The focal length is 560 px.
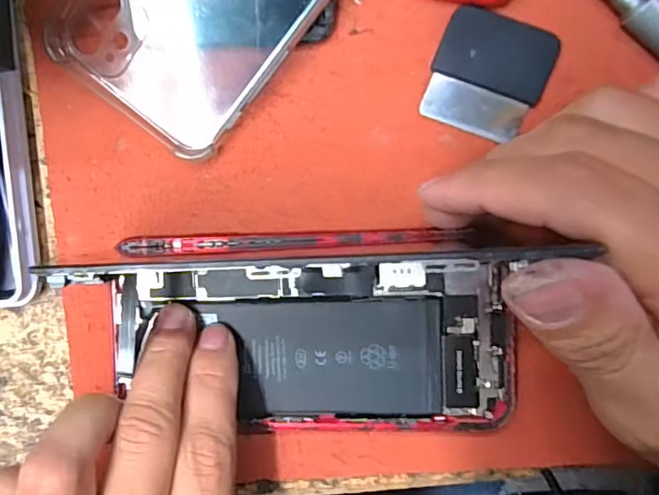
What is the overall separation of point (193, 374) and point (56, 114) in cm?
11.5

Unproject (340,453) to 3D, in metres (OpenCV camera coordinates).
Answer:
(0.003, 0.080, 0.223)

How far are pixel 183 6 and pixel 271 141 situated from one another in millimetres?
58

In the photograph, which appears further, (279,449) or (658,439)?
(279,449)

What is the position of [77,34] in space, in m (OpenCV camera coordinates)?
(-0.095, -0.080, 0.196)

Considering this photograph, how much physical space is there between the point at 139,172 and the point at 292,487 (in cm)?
14.0

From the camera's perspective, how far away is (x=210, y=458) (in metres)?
0.175

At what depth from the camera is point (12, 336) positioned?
21.4 cm

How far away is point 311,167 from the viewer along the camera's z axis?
21.6 centimetres

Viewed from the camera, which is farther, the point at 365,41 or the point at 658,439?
the point at 365,41

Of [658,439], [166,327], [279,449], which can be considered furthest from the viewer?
[279,449]

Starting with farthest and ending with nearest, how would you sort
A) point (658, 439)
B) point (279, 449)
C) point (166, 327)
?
1. point (279, 449)
2. point (166, 327)
3. point (658, 439)

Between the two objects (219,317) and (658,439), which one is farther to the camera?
(219,317)

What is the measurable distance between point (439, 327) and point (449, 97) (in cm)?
8.5

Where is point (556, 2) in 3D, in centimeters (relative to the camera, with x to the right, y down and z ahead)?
(7.9, -8.8, 21.8)

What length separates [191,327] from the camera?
20.2 cm

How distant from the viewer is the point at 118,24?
19.5cm

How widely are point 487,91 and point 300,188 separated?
7.6 centimetres

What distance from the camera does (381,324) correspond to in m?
0.216

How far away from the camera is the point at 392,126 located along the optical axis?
218mm

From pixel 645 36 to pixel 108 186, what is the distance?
199 mm

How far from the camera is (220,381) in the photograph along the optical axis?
0.189m

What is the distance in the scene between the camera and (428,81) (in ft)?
0.709
